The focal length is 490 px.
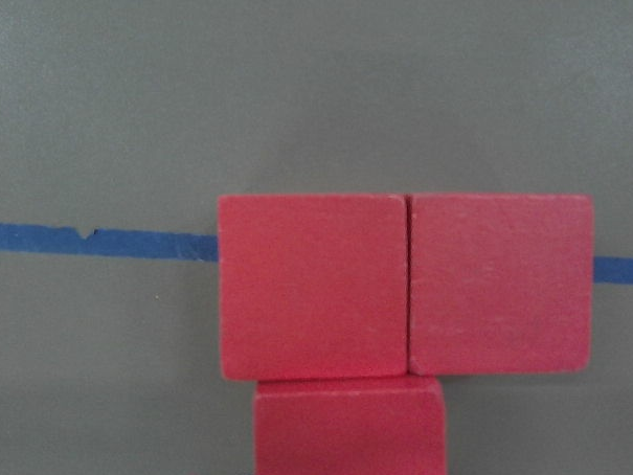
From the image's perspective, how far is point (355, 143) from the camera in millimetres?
179

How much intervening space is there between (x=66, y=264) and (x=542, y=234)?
0.158m

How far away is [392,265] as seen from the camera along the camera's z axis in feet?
0.436

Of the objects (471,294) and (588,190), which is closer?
(471,294)

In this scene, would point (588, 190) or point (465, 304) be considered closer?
point (465, 304)

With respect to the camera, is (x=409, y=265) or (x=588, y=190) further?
(x=588, y=190)

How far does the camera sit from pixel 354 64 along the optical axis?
0.584 feet

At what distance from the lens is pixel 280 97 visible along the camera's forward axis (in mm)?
177

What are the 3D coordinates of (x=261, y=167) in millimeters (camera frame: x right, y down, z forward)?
(-20, -26, 178)

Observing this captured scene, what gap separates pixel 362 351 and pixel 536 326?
0.049 metres

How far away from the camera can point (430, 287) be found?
13.4cm

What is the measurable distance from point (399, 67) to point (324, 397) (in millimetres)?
120

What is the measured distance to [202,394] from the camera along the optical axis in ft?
0.589

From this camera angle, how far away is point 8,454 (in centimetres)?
17.6

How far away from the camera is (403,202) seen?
0.434 ft

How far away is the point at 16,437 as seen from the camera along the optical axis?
176 millimetres

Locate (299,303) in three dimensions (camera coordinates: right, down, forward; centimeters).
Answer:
(-0.5, 1.8, 13.2)

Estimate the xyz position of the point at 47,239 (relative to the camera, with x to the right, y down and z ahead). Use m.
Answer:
(-0.097, 0.001, 0.174)

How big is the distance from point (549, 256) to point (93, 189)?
0.152 metres

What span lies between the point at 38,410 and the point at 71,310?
3.9 cm

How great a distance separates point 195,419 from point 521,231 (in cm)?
13.1
